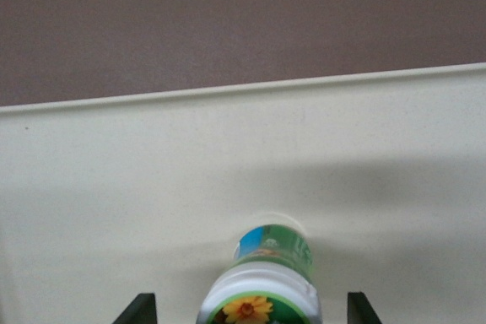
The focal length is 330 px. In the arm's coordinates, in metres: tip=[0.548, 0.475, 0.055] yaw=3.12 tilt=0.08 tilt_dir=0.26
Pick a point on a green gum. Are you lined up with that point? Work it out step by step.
Green gum: pixel (262, 314)
Spot straight below the gripper: (253, 295)
Error right in the image: about 0.006 m
Error up in the image: about 0.002 m
Image right, in the arm's axes = (cos(yaw), sin(yaw)) = (cos(3.12), sin(3.12)) = (-1.000, 0.022)
Image up, in the arm's axes = (-sin(yaw), cos(yaw)) = (-0.022, -1.000)
Move = error right * image right + error up * image up = 0.006 * (-1.000, 0.022) + 0.002 * (-0.022, -1.000) = (-0.006, -0.002) m
Target = tip + move = (0.548, 0.475) + (-0.006, -0.002) = (0.542, 0.473) m
Distance to move = sqrt((-0.006)^2 + (-0.002)^2) = 0.006 m
Lined up (within 0.02 m)? 0.006 < 0.02, so yes
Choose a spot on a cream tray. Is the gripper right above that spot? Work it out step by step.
Cream tray: pixel (152, 174)
Spot straight below the gripper: (253, 295)
Error right in the image: about -0.074 m
Error up in the image: about 0.051 m
Image right, in the arm's axes = (cos(yaw), sin(yaw)) = (cos(3.12), sin(3.12)) = (-1.000, 0.022)
Image up, in the arm's axes = (-sin(yaw), cos(yaw)) = (-0.022, -1.000)
Move = error right * image right + error up * image up = -0.074 * (-1.000, 0.022) + 0.051 * (-0.022, -1.000) = (0.073, -0.053) m
Target = tip + move = (0.548, 0.475) + (0.073, -0.053) = (0.621, 0.422) m
Distance to move = sqrt(0.073^2 + (-0.053)^2) = 0.090 m
Lined up (within 0.02 m)? 0.090 >= 0.02, so no
